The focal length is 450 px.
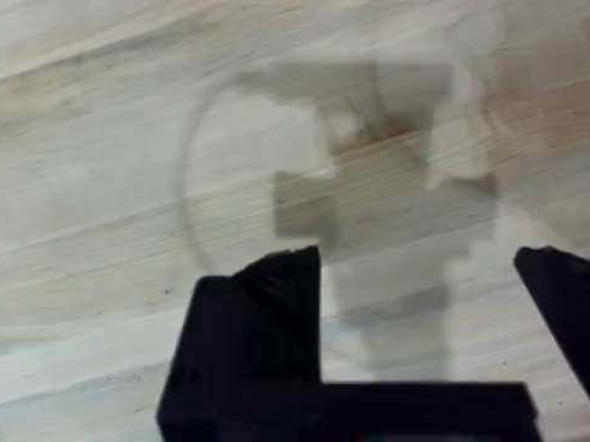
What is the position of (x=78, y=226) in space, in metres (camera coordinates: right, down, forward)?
(-0.192, 0.005, 0.408)

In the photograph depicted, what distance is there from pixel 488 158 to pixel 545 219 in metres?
0.073

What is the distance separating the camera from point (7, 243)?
0.416 metres

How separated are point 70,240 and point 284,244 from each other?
7.55 inches

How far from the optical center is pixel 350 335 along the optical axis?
0.409 m

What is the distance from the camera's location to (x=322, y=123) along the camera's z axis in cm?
37.3

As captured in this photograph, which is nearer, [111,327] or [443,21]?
[443,21]

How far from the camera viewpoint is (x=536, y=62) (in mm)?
350

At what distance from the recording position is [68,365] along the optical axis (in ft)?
1.433

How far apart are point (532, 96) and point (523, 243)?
124mm

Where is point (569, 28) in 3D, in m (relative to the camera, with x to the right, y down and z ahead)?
(0.216, -0.151, 0.343)

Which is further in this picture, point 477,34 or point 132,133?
point 132,133

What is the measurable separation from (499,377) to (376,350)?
11.8 cm

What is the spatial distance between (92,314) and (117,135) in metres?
0.168

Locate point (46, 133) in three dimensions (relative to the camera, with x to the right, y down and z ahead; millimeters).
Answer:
(-211, -75, 393)

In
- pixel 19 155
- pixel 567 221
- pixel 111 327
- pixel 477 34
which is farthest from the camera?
pixel 111 327

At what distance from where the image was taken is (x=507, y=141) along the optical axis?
1.195ft

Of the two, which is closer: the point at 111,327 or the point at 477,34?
the point at 477,34

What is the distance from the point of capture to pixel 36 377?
1.451 ft

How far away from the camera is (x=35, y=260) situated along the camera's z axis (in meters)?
0.418

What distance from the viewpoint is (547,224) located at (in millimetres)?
375

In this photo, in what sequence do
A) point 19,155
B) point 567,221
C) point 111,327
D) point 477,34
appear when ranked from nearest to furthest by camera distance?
point 477,34
point 567,221
point 19,155
point 111,327

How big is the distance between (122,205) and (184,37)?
15.2 cm
